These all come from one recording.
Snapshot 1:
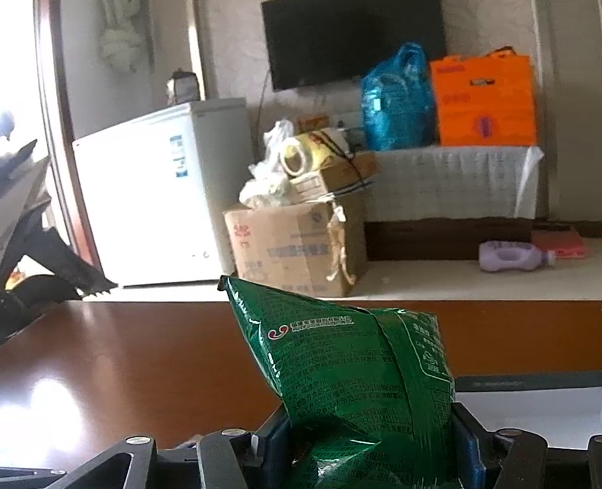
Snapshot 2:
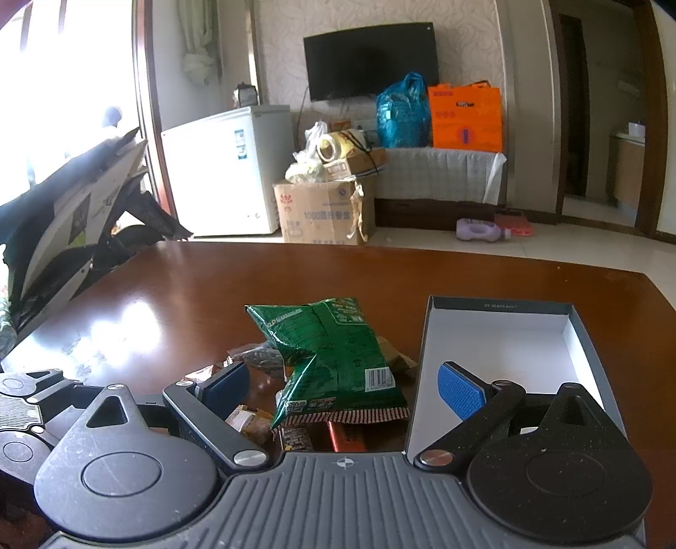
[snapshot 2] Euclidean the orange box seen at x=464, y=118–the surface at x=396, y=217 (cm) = 77
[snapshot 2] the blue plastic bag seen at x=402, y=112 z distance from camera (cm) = 164
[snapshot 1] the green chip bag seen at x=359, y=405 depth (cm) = 11
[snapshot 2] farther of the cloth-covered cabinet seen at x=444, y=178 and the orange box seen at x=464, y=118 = cloth-covered cabinet
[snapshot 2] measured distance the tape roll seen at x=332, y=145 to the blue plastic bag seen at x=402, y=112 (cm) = 51
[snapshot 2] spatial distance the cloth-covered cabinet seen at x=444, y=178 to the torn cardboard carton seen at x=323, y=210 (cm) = 74
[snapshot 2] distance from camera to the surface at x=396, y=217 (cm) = 195
